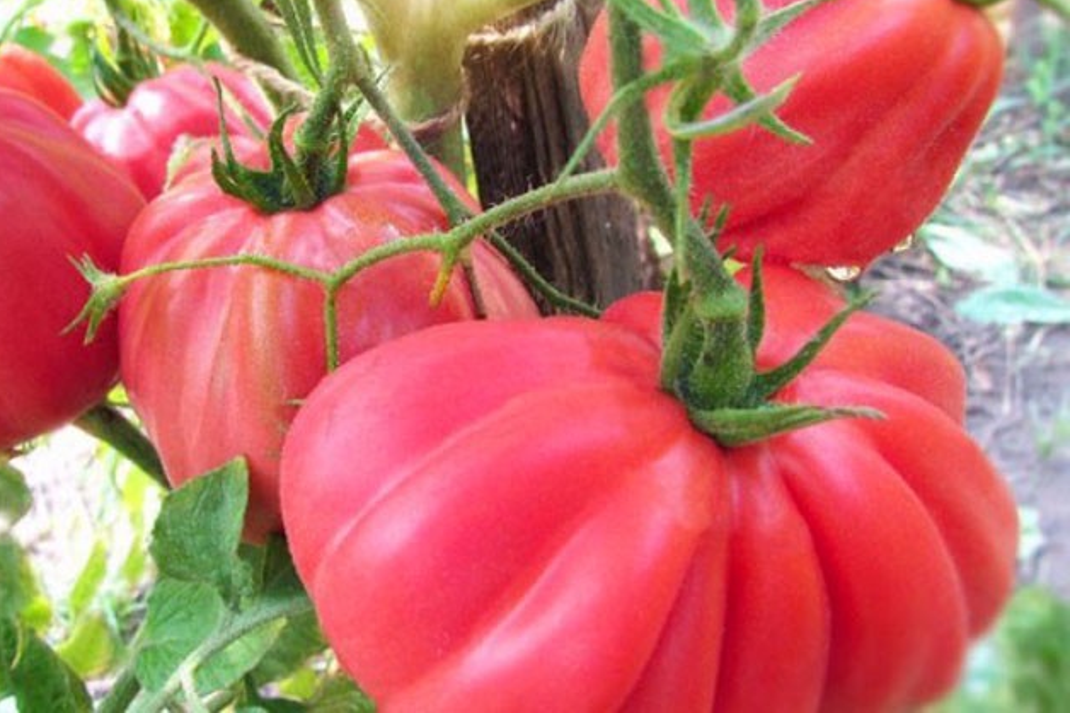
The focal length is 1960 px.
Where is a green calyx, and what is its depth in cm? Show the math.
Position in the image: (733, 376)
Opposite edges: (663, 328), (876, 417)
Span in the image = sqrt((876 - 663)**2 + (417 - 328)**2) = 231 px
Physical span ~ 4.2 cm
Depth = focal length * physical span / span in the image = 1960 * 4.2 / 231 = 35.6 cm
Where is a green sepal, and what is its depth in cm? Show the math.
Position in the image: (769, 420)
Opposite edges: (697, 428), (883, 415)
Span in the image = sqrt((883 - 697)**2 + (428 - 415)**2) = 186 px
Physical span ~ 3.3 cm
Depth = focal length * physical span / span in the image = 1960 * 3.3 / 186 = 34.8 cm
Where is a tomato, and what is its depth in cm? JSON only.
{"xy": [845, 70], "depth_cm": 38.6}
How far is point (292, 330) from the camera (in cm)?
40.9
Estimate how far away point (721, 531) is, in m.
0.348
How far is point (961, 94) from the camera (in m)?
0.389
